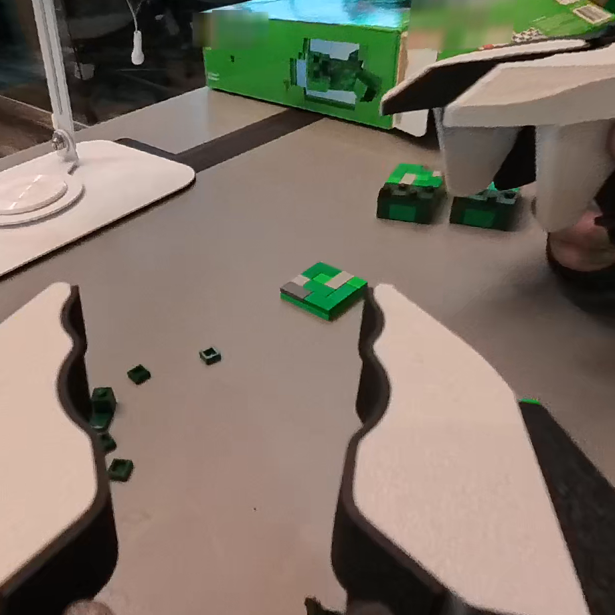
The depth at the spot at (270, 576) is 6.6 inches.
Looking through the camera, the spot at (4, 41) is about 143.3 inches away.
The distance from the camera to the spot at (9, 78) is 137.5 inches.
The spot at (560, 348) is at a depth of 10.0 inches.
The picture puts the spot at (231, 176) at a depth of 16.5 inches.
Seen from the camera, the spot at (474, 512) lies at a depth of 3.0 inches.
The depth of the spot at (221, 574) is 6.6 inches.
